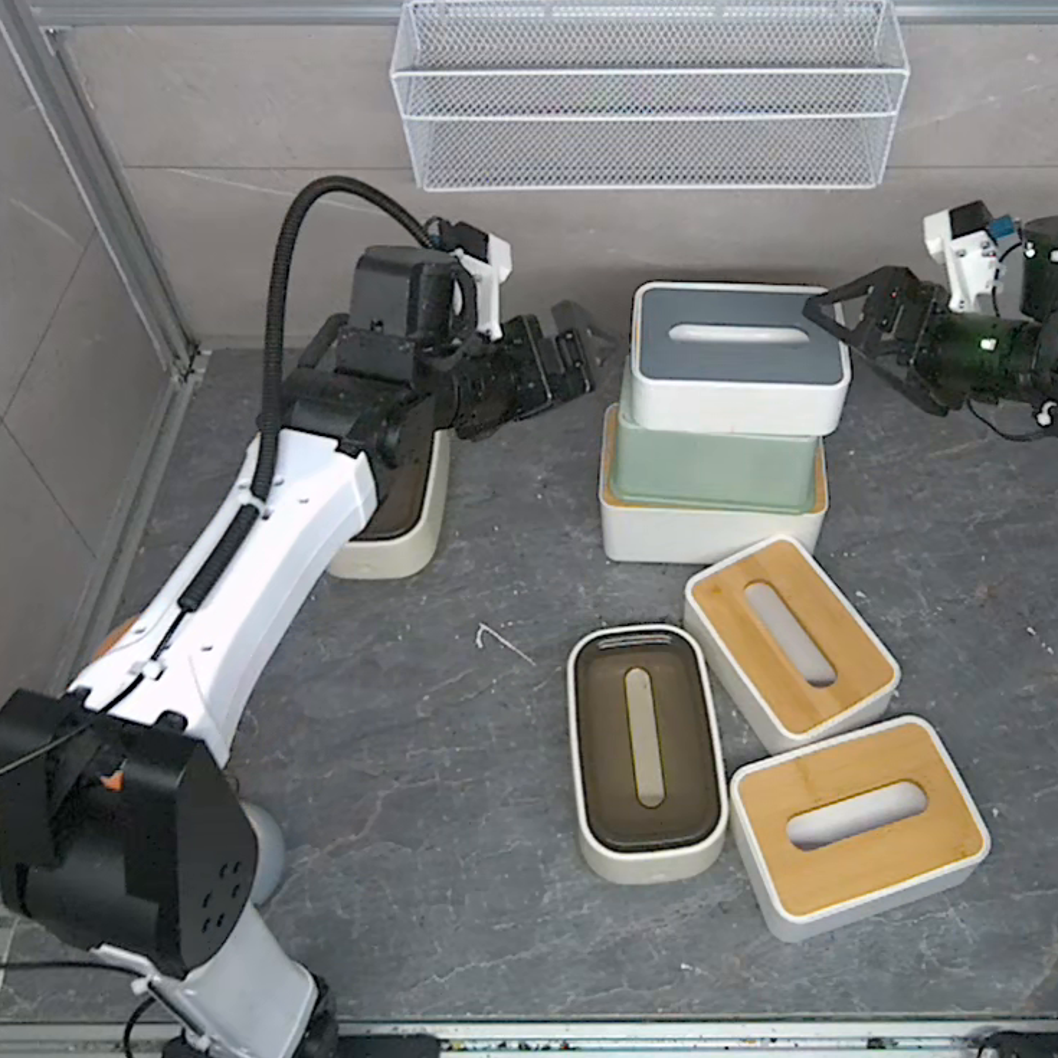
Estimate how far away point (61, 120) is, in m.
1.000
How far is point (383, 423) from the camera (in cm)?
58.7
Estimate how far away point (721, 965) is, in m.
0.811
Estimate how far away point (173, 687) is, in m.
0.463
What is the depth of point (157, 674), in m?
0.463
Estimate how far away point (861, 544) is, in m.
1.058
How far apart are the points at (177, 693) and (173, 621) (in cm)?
3.3
